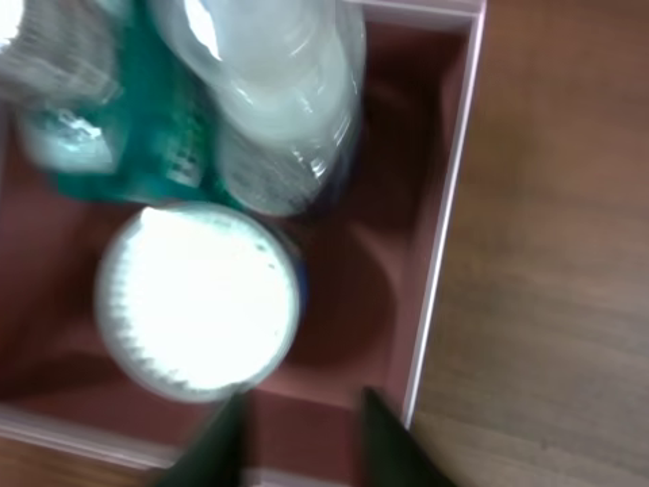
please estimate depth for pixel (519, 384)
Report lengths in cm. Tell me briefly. Relative to the camera, pixel (519, 384) sits at a depth of 24.9 centimeters.
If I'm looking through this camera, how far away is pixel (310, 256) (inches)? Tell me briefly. In camera coordinates, pixel (310, 256) has a depth of 10.0 inches.
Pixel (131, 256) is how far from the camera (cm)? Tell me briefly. In this image, the depth of pixel (131, 256) is roughly 17.7 centimeters.
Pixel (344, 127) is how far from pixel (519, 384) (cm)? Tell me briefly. The vector from pixel (519, 384) to pixel (344, 127) has a length of 19.0 centimeters.
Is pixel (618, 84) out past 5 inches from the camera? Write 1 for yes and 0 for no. 1
